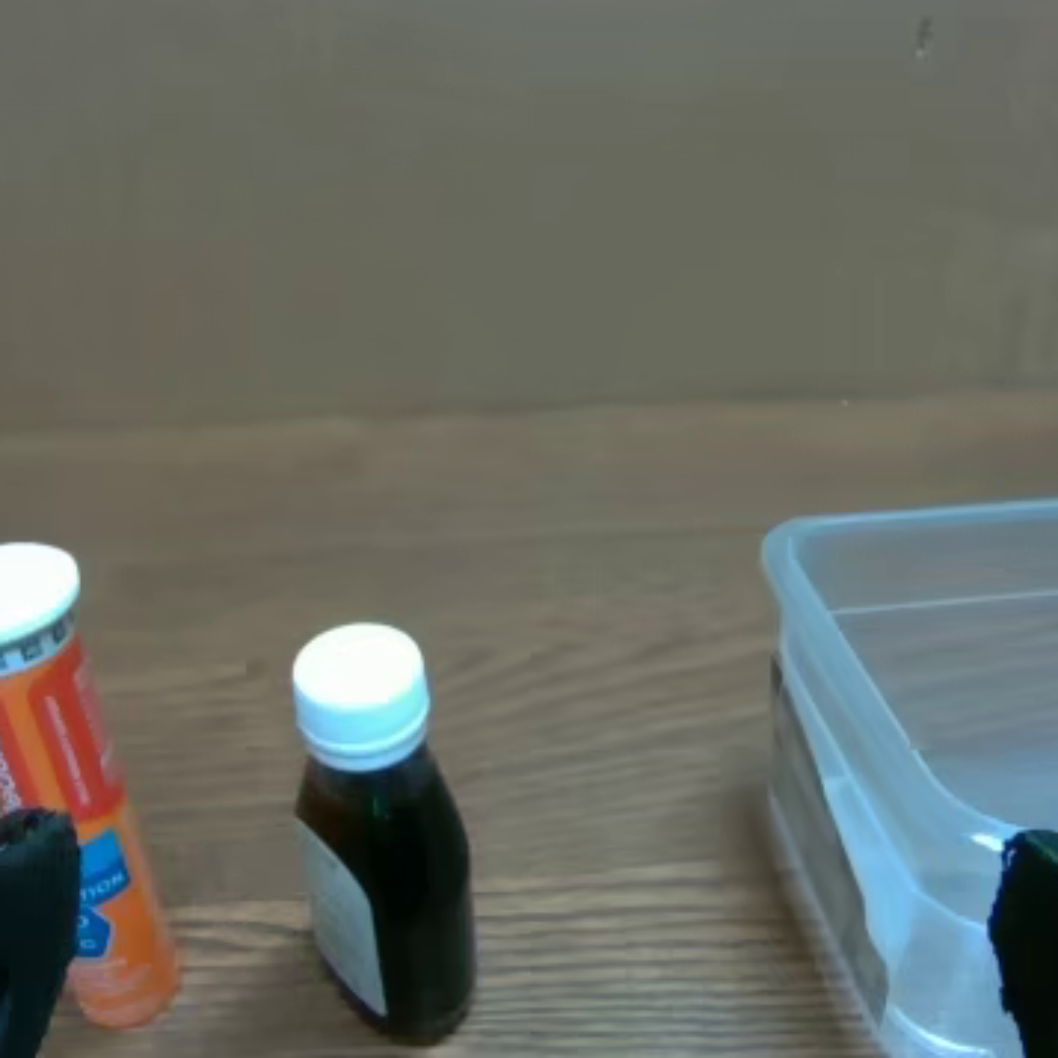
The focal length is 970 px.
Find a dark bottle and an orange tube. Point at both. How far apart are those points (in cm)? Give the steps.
Dark bottle: at (386, 854), depth ≈ 22.2 cm
Orange tube: at (42, 774), depth ≈ 20.7 cm
Offset in the image plane ≈ 7.5 cm
Depth offset = 22.2 - 20.7 = 1.5 cm
Straight-line distance = √(offset in the image plane² + depth offset²) = √(7.5² + 1.5²) = 7.6 cm
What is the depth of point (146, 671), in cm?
39.2
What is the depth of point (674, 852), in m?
0.309
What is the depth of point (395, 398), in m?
0.609
